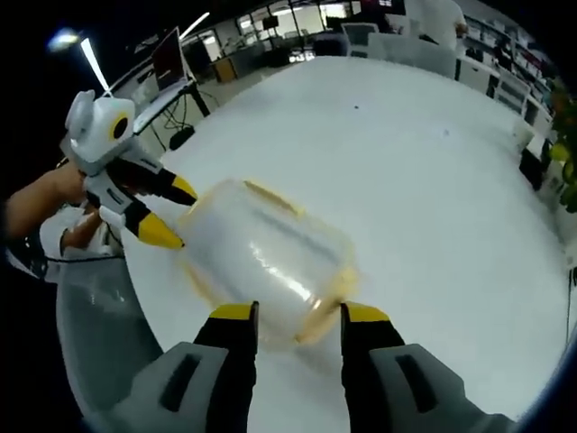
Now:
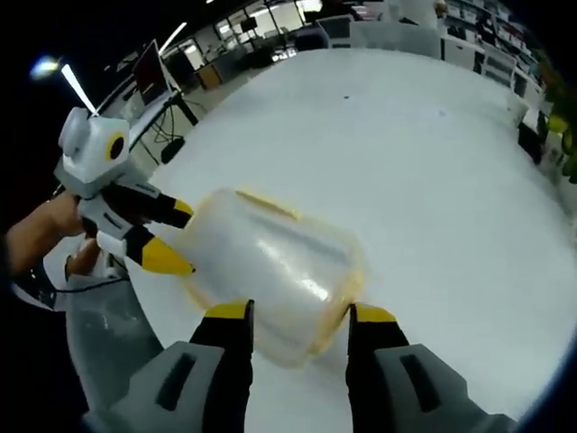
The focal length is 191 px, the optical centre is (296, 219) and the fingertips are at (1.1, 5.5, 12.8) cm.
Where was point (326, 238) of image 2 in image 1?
[323, 236]
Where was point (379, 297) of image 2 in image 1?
[368, 297]
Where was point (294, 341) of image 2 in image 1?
[279, 328]
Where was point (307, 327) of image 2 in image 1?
[295, 317]
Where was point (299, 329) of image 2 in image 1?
[286, 318]
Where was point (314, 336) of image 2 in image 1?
[304, 327]
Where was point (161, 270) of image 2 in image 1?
[154, 242]
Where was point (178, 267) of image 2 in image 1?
[170, 241]
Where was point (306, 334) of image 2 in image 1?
[292, 322]
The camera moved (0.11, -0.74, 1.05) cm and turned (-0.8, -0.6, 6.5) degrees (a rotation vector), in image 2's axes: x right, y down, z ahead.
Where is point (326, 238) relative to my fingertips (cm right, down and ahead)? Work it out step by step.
In image 1: (323, 236)
Lens distortion: small
With the camera's turn undone = (323, 236) rotated by (0.8, 0.6, -6.5) degrees = (327, 230)
Parallax in y = 230 − 238 = -8 px, too small to triangulate
Estimated depth ≈ 20.1 cm
Right of the camera = (x − centre x) × depth / focal length = (326 − 296) × 20.1 / 191 = 3.2 cm
Down from the camera = (y − centre y) × depth / focal length = (238 − 219) × 20.1 / 191 = 2.0 cm
From the fingertips = (right, down, depth) − fingertips = (3.2, 2.0, 20.1) − (1.1, 5.5, 12.8) = (2.1, -3.5, 7.3) cm
Between the fingers? no
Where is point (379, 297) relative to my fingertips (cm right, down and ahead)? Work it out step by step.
In image 1: (368, 297)
Lens distortion: too large to triangulate
Estimated depth ≈ 16.4 cm
Right of the camera ≈ 8.1 cm
Down from the camera ≈ 7.6 cm
From the fingertips = (right, down, depth) − fingertips = (8.1, 7.6, 16.4) − (1.1, 5.5, 12.8) = (7.0, 2.1, 3.6) cm
Between the fingers? no
